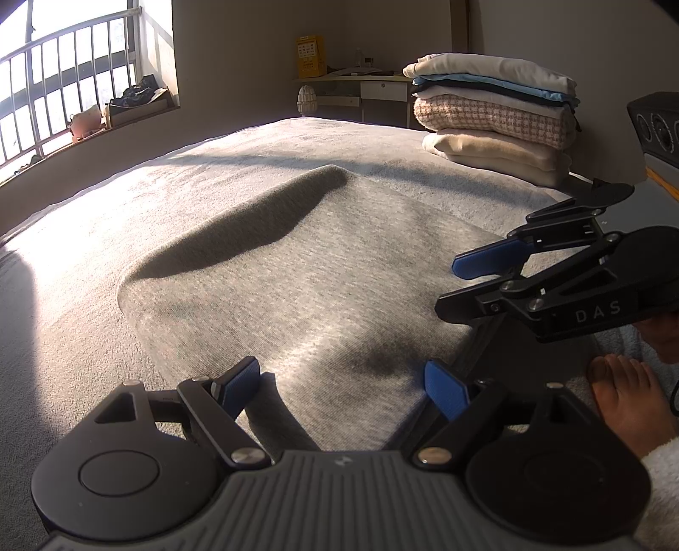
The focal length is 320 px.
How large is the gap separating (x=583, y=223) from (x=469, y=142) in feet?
1.424

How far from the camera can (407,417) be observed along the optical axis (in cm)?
12.7

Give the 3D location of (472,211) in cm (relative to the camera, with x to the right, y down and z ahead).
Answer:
(16.9, -10.3, 37.7)

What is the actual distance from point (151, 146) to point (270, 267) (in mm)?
1577

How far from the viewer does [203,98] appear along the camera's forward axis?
1339 mm

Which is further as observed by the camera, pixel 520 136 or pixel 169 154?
pixel 169 154

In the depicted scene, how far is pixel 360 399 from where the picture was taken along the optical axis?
13.2cm

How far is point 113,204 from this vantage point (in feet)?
1.587

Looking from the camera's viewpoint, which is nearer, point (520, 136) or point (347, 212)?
point (347, 212)

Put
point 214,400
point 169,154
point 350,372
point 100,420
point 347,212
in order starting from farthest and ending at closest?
point 169,154 > point 347,212 > point 350,372 > point 214,400 > point 100,420

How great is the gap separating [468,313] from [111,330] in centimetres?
27.0

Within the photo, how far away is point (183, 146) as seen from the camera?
138.7 centimetres

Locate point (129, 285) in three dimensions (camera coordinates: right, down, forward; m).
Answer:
(-0.151, -0.004, 0.189)

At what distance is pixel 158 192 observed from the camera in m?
0.498

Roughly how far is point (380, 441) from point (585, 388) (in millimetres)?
177

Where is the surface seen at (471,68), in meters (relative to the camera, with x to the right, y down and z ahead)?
(0.208, -0.358, 0.388)

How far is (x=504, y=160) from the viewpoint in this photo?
1.575ft

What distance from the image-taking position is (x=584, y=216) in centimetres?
14.5

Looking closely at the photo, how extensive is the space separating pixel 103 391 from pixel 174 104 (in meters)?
1.746

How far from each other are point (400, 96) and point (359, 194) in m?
1.343

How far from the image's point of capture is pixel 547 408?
2.85 inches

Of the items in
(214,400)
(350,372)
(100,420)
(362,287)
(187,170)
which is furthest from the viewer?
(187,170)

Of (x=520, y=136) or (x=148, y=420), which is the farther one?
(x=520, y=136)
